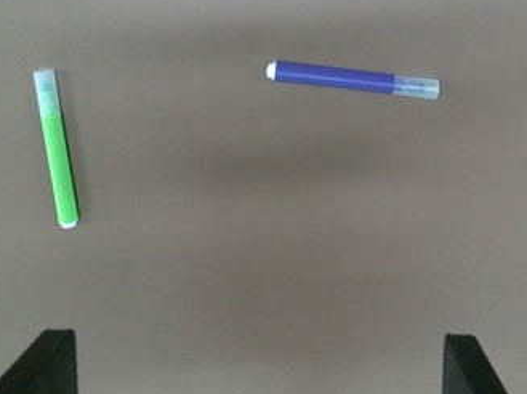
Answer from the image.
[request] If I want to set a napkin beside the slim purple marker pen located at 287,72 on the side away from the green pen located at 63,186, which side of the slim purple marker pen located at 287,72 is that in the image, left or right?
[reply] Right.
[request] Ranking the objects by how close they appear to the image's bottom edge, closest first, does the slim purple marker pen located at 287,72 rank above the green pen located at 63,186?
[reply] No.
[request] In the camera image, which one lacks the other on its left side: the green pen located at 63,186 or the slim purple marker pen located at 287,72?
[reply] The green pen.
